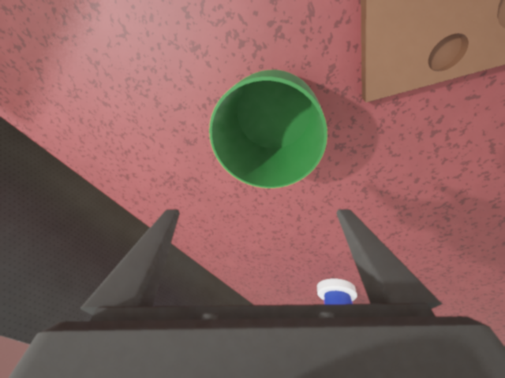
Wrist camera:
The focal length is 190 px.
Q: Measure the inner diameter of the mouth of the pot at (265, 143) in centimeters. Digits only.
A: 10.4
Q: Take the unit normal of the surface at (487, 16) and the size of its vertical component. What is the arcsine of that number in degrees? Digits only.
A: 90
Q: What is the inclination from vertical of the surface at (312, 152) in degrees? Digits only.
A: 2
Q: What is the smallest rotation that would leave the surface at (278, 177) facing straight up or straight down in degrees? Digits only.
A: 89
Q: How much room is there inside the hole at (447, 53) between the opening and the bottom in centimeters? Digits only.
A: 0.9
